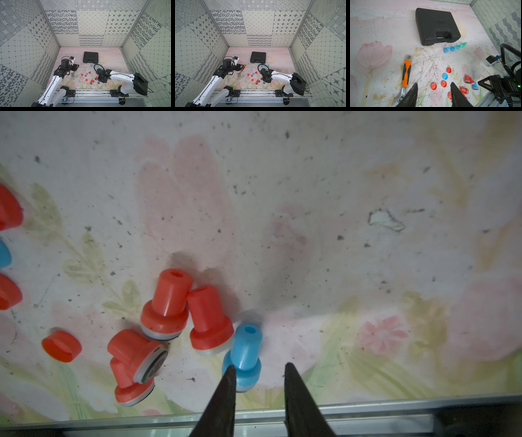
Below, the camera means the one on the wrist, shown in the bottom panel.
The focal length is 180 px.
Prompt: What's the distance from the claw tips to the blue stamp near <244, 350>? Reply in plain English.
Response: The gap is 1.9 cm.

